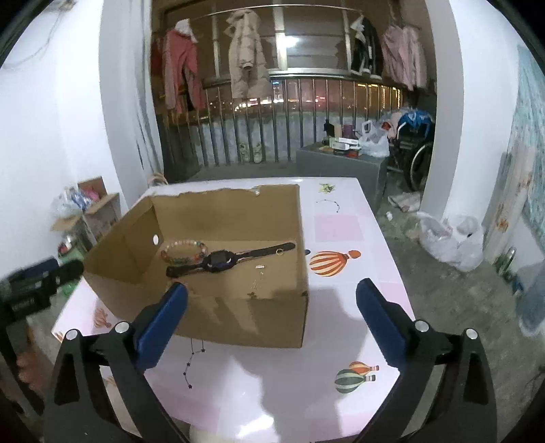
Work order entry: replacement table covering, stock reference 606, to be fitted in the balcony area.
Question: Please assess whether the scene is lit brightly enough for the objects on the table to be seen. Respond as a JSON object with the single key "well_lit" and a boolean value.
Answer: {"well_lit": true}

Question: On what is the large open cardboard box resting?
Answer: The large open cardboard box is resting on a table with a patterned covering.

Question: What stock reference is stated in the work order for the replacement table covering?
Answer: Stock reference 606

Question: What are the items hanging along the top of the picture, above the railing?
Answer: Clothes

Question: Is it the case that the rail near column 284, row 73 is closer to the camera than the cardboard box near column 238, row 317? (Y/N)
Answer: N

